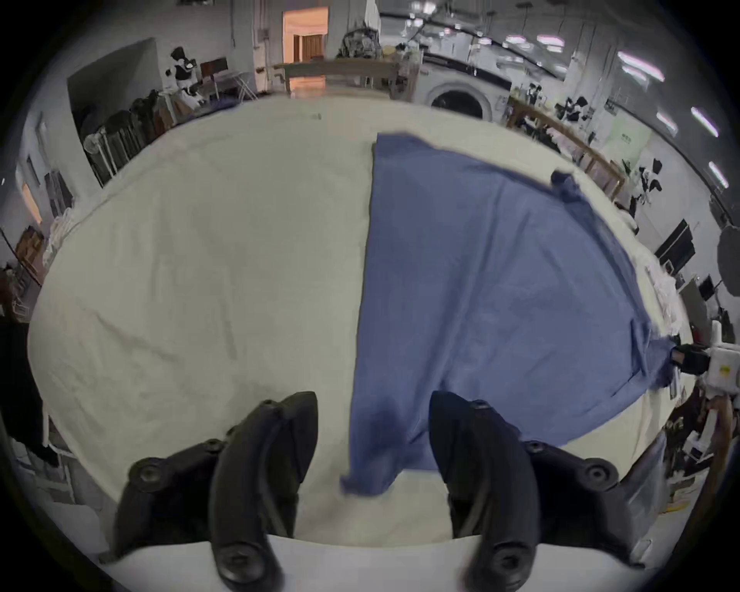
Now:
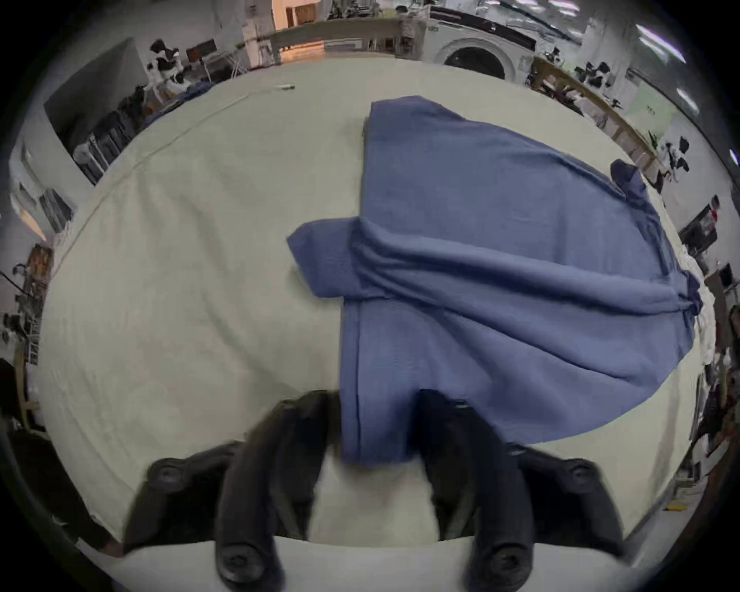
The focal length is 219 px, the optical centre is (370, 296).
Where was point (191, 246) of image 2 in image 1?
[276, 187]
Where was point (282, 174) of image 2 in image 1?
[331, 165]
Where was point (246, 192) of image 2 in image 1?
[310, 169]
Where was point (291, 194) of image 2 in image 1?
[338, 173]
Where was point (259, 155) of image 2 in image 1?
[313, 154]
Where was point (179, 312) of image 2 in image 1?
[267, 213]
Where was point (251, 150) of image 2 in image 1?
[306, 151]
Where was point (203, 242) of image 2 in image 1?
[285, 186]
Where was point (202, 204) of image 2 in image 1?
[279, 171]
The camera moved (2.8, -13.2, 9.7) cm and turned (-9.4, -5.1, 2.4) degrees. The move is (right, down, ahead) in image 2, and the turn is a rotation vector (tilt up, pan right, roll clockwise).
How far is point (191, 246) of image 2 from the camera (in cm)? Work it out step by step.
In image 1: (276, 187)
Lens distortion: too large to triangulate
Depth ≈ 12.4 cm
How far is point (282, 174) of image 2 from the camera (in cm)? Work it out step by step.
In image 1: (331, 165)
Lens distortion: too large to triangulate
Depth ≈ 14.7 cm
